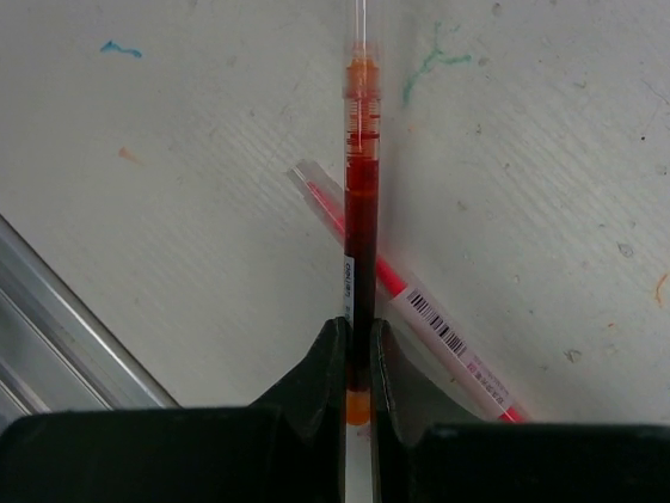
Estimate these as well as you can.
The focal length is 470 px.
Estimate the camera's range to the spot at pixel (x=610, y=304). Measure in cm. roughly 13.6 cm
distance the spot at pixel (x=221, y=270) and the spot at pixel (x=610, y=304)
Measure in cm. roughly 12.7 cm
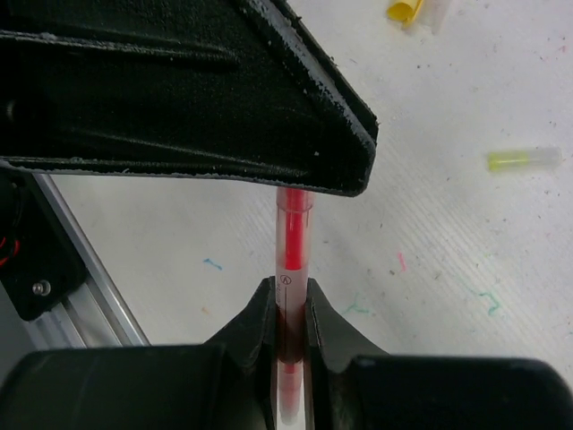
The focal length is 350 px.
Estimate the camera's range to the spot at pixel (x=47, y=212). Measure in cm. roughly 29.6 cm
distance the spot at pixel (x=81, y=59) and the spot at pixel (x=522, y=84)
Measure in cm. roughly 25.9 cm
